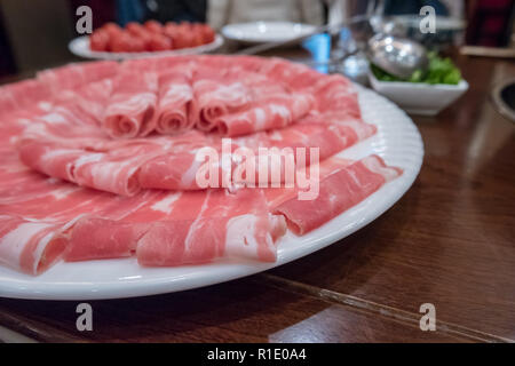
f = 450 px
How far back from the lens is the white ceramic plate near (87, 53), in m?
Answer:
0.674 metres.
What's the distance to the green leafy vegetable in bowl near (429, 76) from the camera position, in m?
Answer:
0.489 metres.
